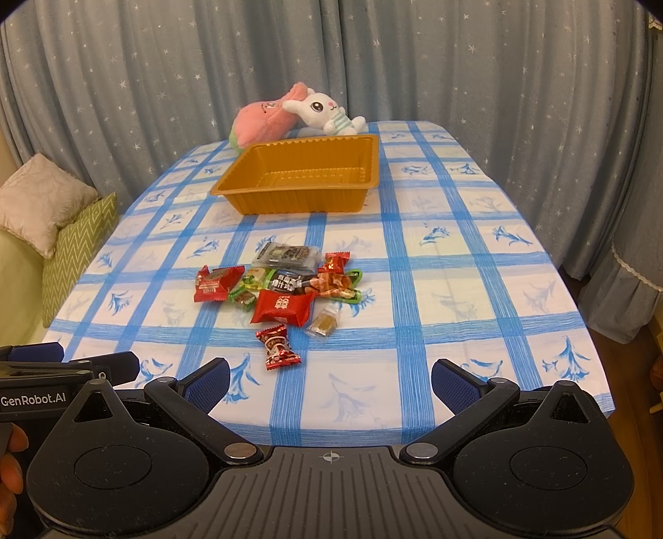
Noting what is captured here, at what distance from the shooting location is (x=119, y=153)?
0.956 meters

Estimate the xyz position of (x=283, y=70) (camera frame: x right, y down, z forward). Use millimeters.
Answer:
(-155, -706, 828)

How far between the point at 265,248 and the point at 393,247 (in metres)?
0.172

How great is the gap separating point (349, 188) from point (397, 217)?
0.302 ft

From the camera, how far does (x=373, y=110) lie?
83.3cm

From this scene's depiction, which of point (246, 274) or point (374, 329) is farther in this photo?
point (246, 274)

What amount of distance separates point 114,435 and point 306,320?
268 mm

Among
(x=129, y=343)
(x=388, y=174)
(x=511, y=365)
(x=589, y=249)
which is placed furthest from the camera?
(x=589, y=249)

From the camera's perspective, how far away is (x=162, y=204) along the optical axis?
605 mm

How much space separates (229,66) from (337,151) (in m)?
0.557

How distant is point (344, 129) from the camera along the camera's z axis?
0.653 meters

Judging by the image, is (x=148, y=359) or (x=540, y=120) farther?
(x=540, y=120)

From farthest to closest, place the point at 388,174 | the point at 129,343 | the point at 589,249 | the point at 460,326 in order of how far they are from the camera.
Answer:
the point at 589,249 → the point at 388,174 → the point at 129,343 → the point at 460,326

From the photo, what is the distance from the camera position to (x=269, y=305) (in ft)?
1.077

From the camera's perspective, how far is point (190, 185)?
64.7 cm

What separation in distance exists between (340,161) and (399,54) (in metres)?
0.511

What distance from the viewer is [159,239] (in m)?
0.504

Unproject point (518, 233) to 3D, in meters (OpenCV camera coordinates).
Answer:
(0.282, -0.080, 0.402)

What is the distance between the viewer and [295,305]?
0.324 m

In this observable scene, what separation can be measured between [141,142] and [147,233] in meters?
0.660

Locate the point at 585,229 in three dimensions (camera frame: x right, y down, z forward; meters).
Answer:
(1.161, -0.262, 1.041)

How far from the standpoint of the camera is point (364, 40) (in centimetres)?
68.6

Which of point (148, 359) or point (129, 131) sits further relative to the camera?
point (129, 131)
